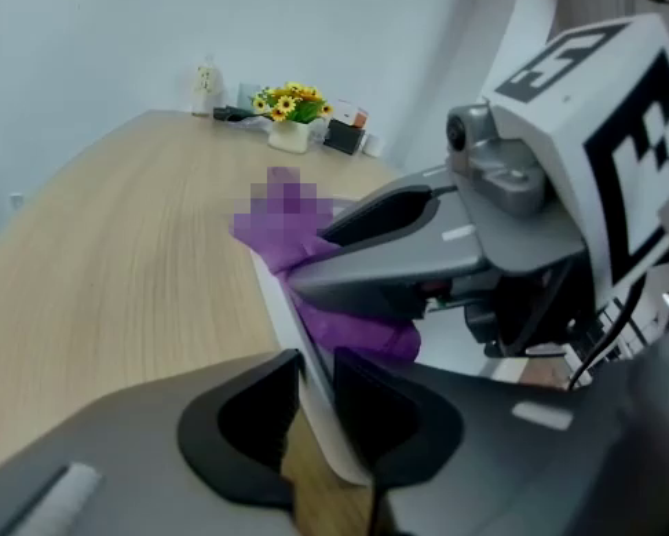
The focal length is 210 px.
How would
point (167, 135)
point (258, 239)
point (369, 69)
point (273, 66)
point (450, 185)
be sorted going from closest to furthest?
point (450, 185), point (258, 239), point (167, 135), point (273, 66), point (369, 69)

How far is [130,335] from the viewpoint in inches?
3.56

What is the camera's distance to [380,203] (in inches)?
5.14

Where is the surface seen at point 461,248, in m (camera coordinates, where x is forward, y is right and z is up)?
(0.070, 0.047, 0.006)

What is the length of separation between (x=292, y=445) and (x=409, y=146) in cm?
138.7

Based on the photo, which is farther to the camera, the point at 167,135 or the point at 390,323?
the point at 167,135

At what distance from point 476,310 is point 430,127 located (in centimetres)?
131.6

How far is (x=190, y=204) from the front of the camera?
0.638ft

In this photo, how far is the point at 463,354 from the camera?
0.17 metres

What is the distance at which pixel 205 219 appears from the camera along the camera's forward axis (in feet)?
0.61

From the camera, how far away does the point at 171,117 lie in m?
0.42

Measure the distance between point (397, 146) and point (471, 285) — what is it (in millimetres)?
1251

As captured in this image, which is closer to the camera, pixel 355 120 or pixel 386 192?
pixel 386 192

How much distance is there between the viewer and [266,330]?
134 millimetres

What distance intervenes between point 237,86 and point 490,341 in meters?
0.93

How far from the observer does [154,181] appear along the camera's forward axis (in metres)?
0.20

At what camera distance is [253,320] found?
0.446 ft

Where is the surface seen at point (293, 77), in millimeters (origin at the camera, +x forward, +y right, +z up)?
(602, -143, 726)

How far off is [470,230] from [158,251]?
209mm

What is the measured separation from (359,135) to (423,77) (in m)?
0.65

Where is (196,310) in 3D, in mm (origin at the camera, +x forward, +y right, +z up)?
(122, -93, -30)

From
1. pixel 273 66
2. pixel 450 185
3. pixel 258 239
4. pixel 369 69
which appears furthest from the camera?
pixel 369 69

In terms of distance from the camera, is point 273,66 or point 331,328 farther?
point 273,66
